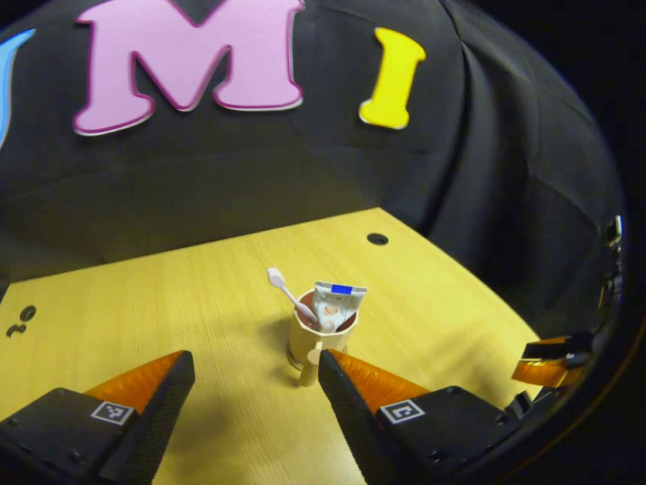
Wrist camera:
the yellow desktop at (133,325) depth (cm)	30.1
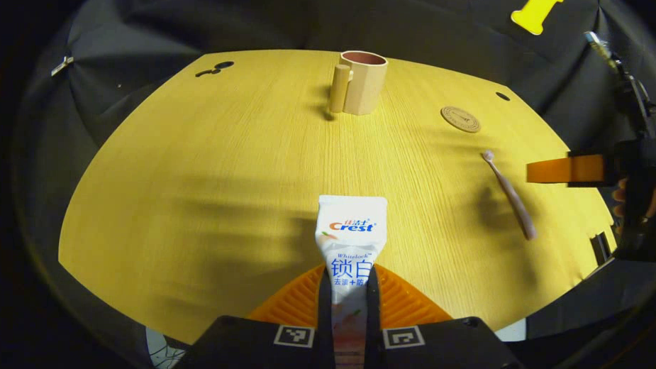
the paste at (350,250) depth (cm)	13.5
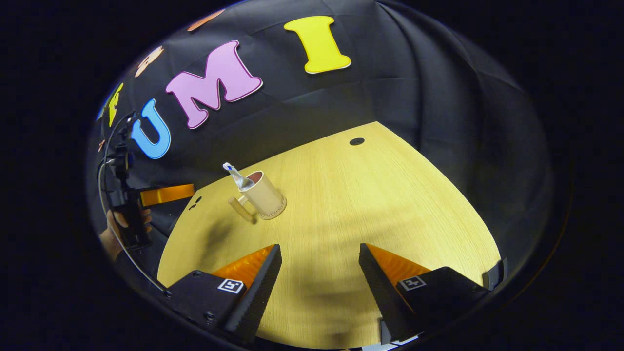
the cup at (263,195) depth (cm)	35.5
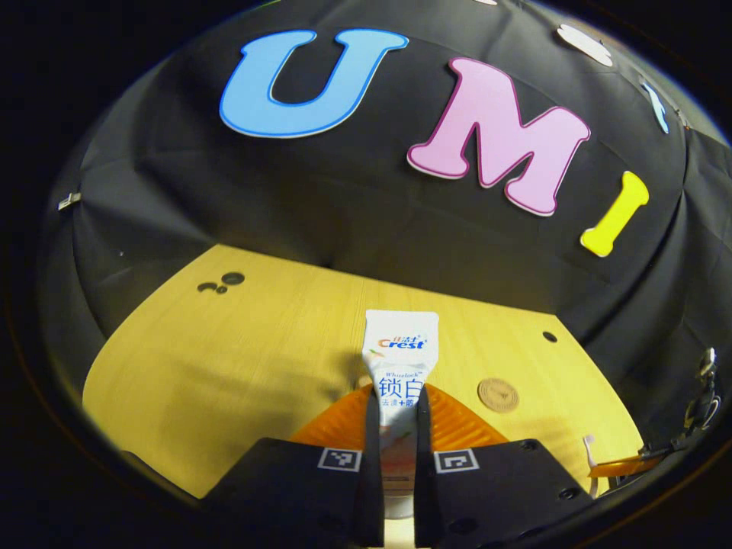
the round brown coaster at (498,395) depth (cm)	33.8
